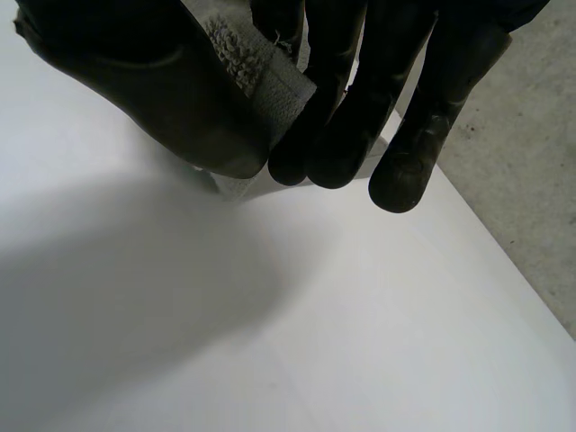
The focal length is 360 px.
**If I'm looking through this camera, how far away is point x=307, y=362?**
17.0 centimetres

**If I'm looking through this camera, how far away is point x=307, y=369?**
16.8 centimetres

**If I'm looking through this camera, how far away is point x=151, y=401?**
11.7 centimetres

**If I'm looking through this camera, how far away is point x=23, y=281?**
11.6 centimetres

